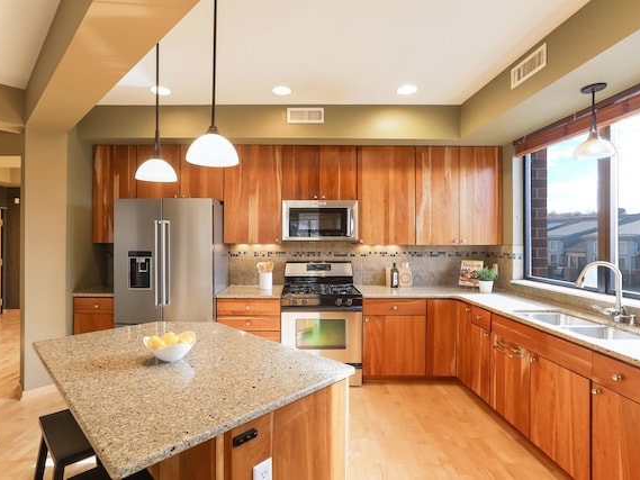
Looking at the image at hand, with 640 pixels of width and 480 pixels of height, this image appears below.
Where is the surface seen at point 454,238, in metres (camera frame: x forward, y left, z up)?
(3.68, -1.38, 0.01)

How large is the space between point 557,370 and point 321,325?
183 centimetres

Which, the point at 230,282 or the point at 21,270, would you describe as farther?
the point at 230,282

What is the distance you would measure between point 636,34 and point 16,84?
4.06 m

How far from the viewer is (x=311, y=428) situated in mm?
1328

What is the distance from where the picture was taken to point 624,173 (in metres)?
2.56

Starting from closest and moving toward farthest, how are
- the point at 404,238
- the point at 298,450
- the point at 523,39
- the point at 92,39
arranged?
1. the point at 298,450
2. the point at 92,39
3. the point at 523,39
4. the point at 404,238

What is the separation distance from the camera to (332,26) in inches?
82.0

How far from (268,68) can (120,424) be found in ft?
7.91

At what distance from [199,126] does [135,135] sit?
0.62 meters

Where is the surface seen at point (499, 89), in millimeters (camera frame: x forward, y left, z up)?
(2737, -1369, 1149)

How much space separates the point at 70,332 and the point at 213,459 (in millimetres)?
2909

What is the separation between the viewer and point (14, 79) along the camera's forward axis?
8.71ft

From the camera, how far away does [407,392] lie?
3.21m

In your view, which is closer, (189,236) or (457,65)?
(457,65)

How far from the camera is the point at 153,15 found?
1.48 metres

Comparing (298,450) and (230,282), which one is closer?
(298,450)

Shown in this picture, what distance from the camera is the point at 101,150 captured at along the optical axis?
11.5ft

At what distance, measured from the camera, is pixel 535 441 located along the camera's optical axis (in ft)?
7.38

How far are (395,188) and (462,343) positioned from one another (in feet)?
5.29

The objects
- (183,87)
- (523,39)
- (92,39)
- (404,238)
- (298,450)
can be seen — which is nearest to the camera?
(298,450)

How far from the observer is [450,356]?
337cm

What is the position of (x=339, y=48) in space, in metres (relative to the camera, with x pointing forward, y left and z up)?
(2.34, -0.12, 1.26)
